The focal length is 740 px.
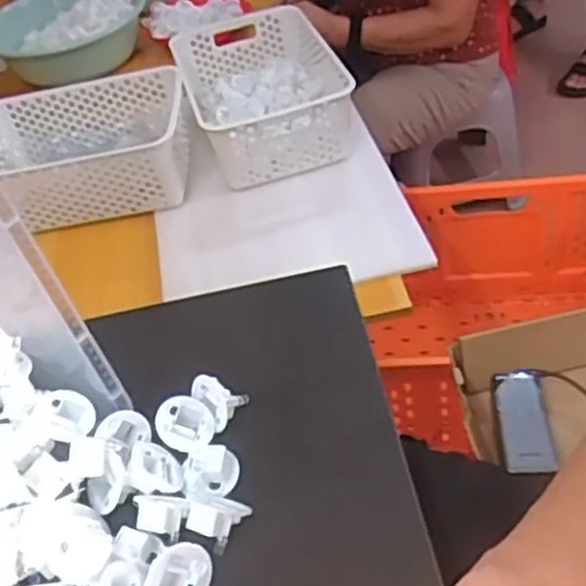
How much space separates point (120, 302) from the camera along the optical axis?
0.905 m

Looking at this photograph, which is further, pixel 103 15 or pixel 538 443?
pixel 103 15

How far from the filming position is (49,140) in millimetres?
1097

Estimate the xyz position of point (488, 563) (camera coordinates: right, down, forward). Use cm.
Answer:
(7.1, 9.8, 27.5)

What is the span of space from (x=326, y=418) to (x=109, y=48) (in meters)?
1.072

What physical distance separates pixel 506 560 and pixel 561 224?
1190 mm

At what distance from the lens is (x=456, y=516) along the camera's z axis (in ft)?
1.250

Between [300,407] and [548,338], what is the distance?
0.539m

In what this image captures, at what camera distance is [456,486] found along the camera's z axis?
1.337 ft

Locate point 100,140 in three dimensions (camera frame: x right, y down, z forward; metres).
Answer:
(-0.292, -0.231, 1.110)

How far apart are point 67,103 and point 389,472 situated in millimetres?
864

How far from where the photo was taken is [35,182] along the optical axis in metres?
0.952

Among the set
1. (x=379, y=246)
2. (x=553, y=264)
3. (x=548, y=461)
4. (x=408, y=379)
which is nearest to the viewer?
(x=548, y=461)

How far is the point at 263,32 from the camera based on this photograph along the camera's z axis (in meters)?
1.180

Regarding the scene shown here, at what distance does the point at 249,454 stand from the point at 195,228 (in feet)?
1.810

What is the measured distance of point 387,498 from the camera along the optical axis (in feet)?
1.264

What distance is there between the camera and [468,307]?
1.507 meters

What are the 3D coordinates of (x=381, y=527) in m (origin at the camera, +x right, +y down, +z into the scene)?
(0.044, 0.117, 0.375)

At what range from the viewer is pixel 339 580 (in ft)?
1.213

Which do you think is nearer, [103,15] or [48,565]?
[48,565]

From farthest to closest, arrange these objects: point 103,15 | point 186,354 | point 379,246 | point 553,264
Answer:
point 553,264, point 103,15, point 379,246, point 186,354

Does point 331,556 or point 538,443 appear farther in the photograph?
point 538,443

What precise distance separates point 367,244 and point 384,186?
4.10 inches
